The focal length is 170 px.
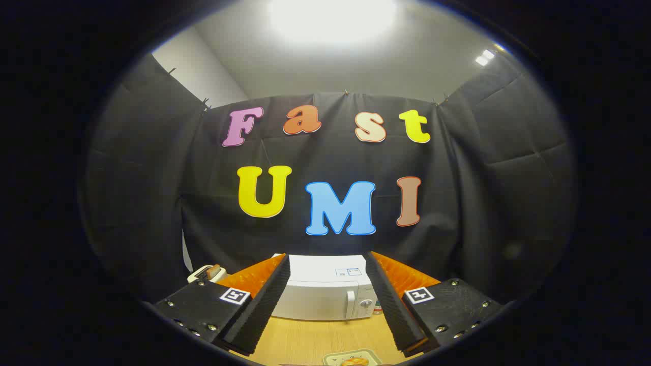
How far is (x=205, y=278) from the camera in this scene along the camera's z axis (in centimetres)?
42.2

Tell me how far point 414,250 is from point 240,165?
1.092 meters

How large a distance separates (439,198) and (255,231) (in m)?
1.005

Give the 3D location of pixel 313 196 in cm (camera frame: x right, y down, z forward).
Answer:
(-7.8, 4.0, 79.2)

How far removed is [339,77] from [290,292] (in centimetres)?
236.5

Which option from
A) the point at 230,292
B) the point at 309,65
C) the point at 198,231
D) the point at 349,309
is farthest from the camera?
the point at 309,65

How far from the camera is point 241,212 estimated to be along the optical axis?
779mm

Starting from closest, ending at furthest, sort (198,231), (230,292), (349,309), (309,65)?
1. (230,292)
2. (349,309)
3. (198,231)
4. (309,65)

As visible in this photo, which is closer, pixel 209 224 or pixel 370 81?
pixel 209 224

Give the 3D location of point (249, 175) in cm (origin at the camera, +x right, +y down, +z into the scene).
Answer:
(-42.3, -8.8, 81.0)

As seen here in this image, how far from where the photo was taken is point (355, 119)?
2.881 ft

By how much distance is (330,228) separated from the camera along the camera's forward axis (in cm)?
77.2

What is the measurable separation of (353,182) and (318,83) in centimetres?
186.8

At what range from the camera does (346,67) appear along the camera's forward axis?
4.896 feet

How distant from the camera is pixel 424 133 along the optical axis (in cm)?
86.7

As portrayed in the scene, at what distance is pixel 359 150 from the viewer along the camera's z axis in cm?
83.8

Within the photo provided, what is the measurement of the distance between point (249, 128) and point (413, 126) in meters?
1.004

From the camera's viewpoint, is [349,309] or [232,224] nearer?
[349,309]

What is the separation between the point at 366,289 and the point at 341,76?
2.337 m

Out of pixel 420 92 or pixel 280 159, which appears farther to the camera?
pixel 420 92

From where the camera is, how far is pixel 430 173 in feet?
2.665

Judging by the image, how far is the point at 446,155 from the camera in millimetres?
815

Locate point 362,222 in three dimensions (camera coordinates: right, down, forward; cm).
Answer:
(15.8, 18.3, 77.3)
